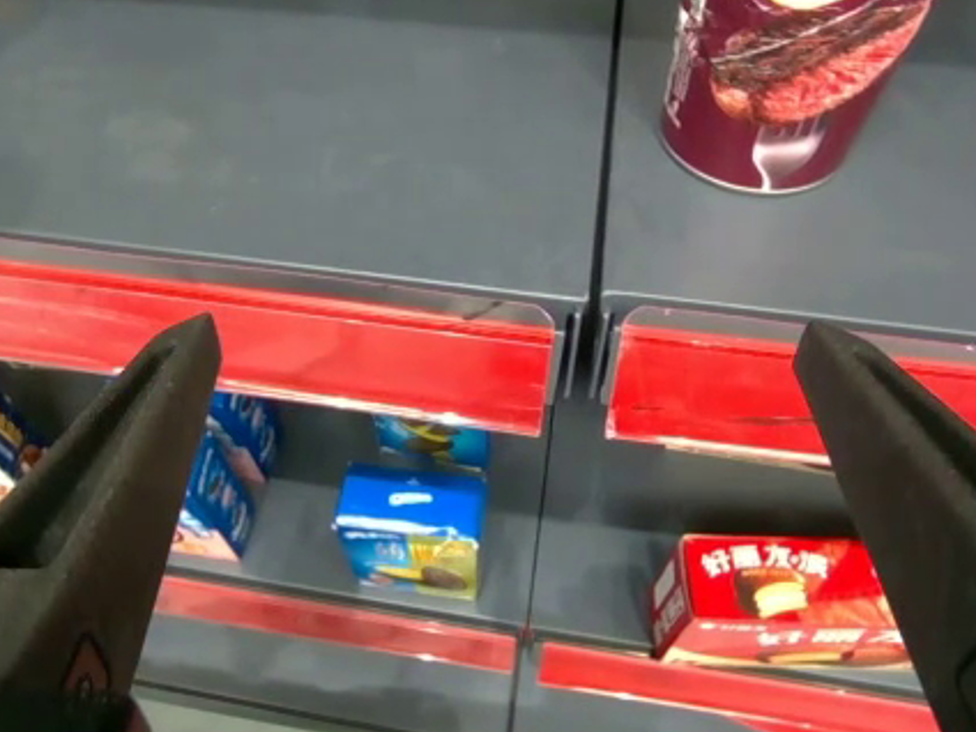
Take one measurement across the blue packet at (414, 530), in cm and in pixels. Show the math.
Real size ≈ 10.1 cm
Edge pixels: (334, 523), (480, 537)
Size in pixels = √((480 − 334)² + (537 − 523)²) = 147 px
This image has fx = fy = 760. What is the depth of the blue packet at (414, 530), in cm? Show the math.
Distance from the camera = focal length × real size / size in pixels = 760 × 10.1 / 147 = 52.2 cm
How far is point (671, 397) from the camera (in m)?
0.24
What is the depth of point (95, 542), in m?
0.08
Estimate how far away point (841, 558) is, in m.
0.50
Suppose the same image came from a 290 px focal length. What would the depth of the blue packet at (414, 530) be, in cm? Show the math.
Distance from the camera = focal length × real size / size in pixels = 290 × 10.1 / 147 = 19.9 cm
